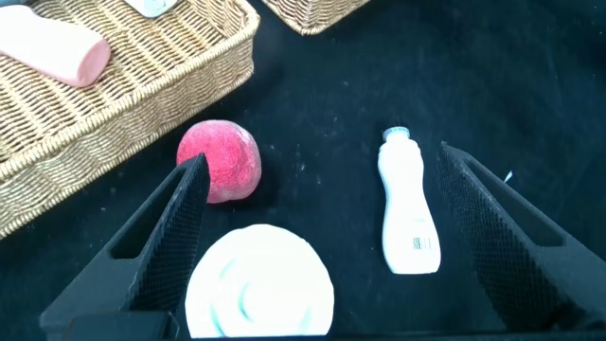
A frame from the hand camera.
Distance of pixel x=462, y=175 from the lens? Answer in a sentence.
The range from the camera to pixel x=462, y=175 is 0.101 meters.
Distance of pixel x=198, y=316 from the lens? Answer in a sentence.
The range from the camera to pixel x=198, y=316 is 0.208 meters.
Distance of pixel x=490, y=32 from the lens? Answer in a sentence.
The range from the camera to pixel x=490, y=32 is 0.429 meters.
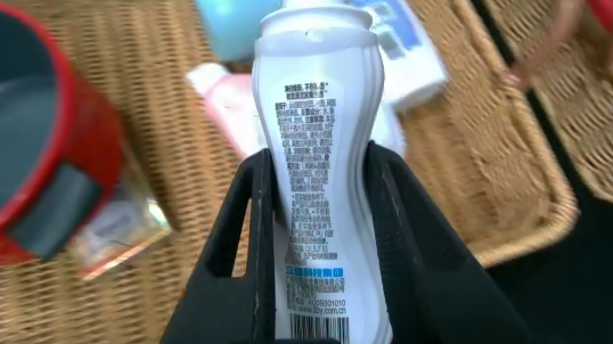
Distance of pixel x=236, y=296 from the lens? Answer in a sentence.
The range from the camera to pixel x=236, y=296 is 0.074 meters.
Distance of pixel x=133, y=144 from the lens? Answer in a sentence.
The range from the camera to pixel x=133, y=144 is 0.268 meters.
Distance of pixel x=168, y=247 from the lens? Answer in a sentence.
The range from the camera to pixel x=168, y=247 is 0.249 meters.
